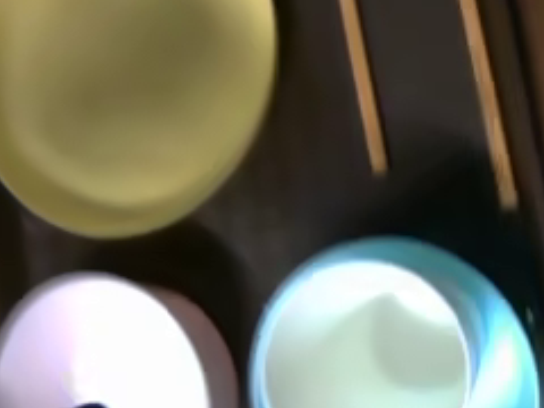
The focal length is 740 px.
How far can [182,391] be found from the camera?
1.214ft

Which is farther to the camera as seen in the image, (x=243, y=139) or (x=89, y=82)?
(x=89, y=82)

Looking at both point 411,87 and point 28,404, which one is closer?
point 411,87

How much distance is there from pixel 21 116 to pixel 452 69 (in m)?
0.240

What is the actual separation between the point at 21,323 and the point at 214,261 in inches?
3.81

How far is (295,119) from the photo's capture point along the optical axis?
361 millimetres

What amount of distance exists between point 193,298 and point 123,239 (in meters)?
0.052

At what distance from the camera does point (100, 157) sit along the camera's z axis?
1.350 feet

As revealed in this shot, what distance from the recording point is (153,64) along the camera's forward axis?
0.398 metres

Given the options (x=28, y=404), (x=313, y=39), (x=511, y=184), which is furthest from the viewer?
(x=28, y=404)

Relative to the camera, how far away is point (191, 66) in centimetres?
38.7

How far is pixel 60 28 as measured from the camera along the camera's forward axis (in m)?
0.426

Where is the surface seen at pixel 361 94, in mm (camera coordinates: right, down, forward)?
(43, -52, 344)

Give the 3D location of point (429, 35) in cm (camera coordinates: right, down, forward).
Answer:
(7.2, -7.8, 33.0)

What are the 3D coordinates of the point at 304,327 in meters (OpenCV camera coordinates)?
(0.015, 0.051, 0.310)

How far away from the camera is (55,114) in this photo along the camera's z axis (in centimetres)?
42.6

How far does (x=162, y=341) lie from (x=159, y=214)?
6.3cm

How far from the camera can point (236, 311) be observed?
0.375 metres

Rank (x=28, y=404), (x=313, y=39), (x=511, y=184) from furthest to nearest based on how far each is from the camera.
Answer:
1. (x=28, y=404)
2. (x=313, y=39)
3. (x=511, y=184)

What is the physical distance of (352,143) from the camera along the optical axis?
347mm

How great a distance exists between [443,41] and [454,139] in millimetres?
45

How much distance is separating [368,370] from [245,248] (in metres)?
0.088
